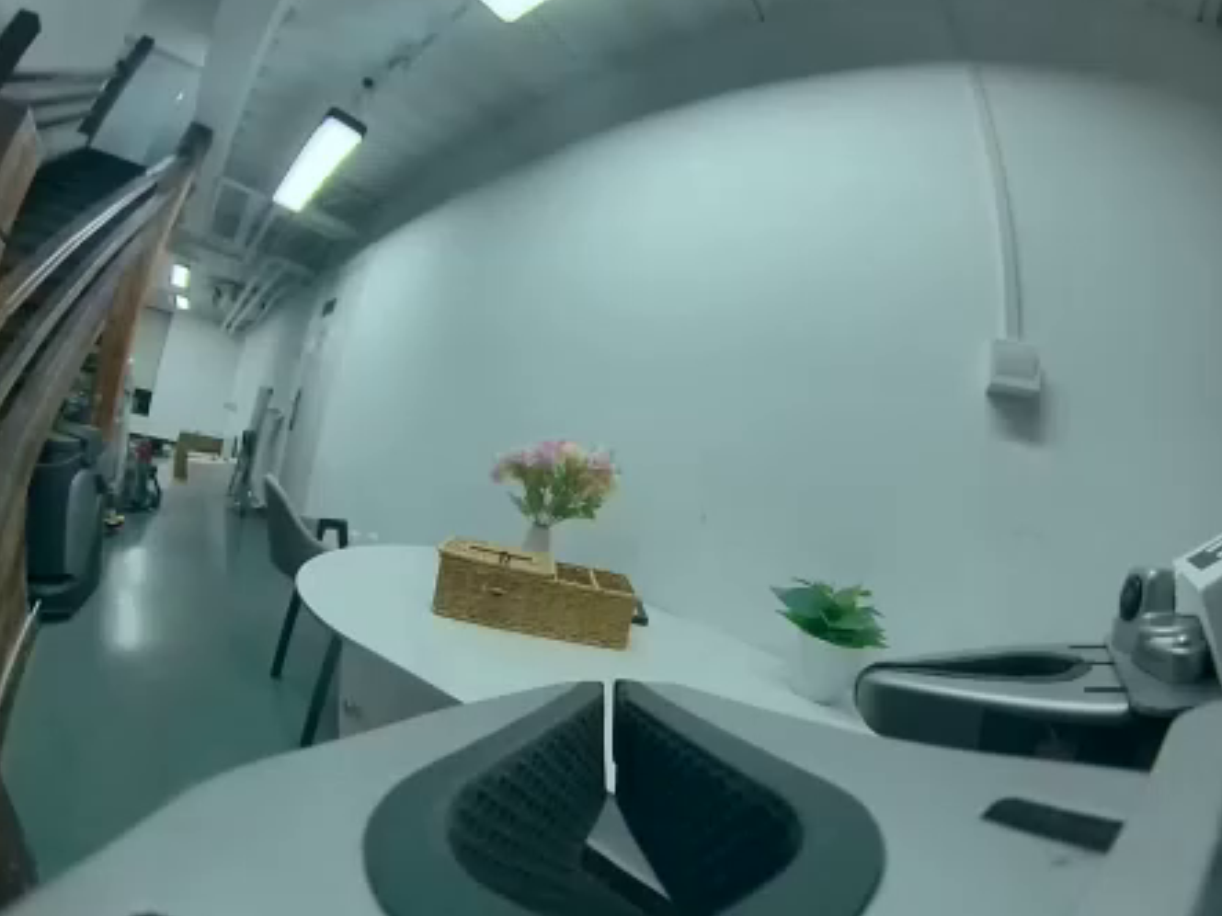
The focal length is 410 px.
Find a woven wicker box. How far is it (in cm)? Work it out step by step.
Location: (495, 586)
Edge pixels: (440, 575), (632, 613)
Span in the image = √((632 − 440)² + (613 − 575)²) = 196 px
Physical span ≈ 30.1 cm
Distance = focal length × physical span / span in the image = 410 × 30.1 / 196 = 63.0 cm
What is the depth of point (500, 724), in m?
0.082
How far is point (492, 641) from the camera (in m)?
0.557
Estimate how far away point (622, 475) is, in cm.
101.7
